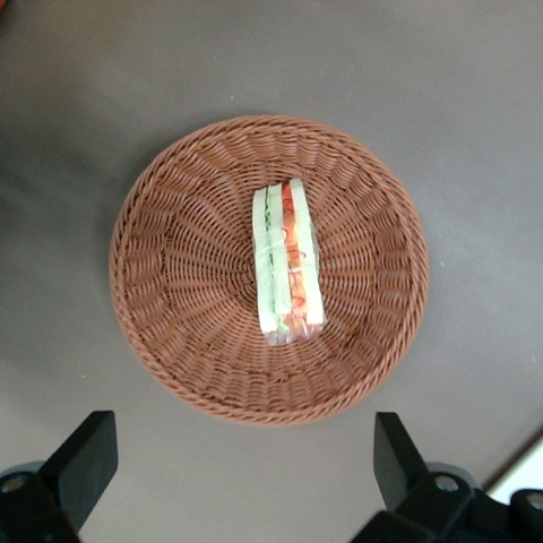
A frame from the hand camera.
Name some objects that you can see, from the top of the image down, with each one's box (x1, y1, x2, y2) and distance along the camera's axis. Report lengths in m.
brown wicker basket: [110, 115, 429, 425], 0.448 m
wrapped sandwich: [252, 179, 325, 345], 0.338 m

